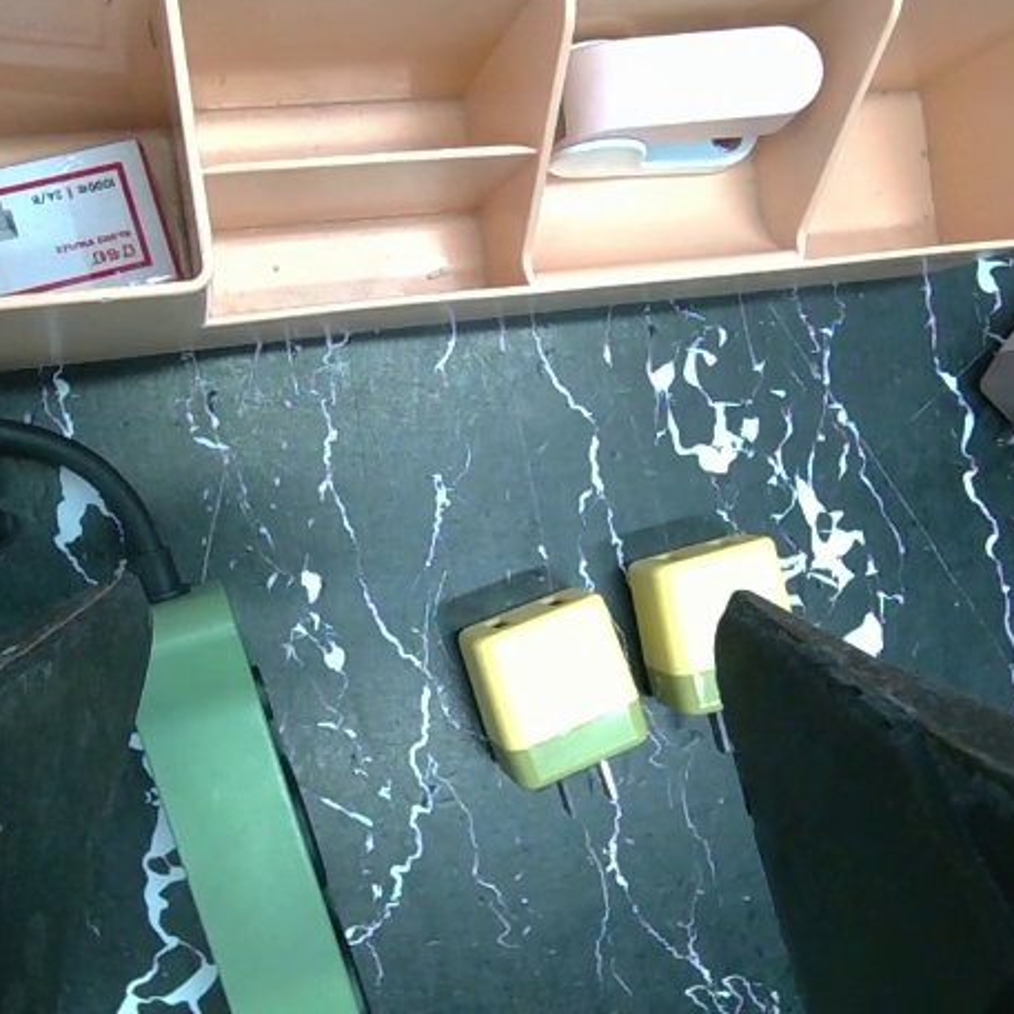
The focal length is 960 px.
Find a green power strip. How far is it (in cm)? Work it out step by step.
Pixel: (238, 824)
Opposite edges: (176, 833), (294, 794)
Size in the image = √((294 − 176)² + (833 − 794)²) = 124 px
Physical size ≈ 2.8 cm
Depth = focal length × physical size / size in the image = 960 × 2.8 / 124 = 21.7 cm
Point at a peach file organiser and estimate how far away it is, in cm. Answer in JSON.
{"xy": [329, 80], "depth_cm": 24.5}
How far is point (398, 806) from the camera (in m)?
0.28
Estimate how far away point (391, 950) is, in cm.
27.9
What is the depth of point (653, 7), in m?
0.22
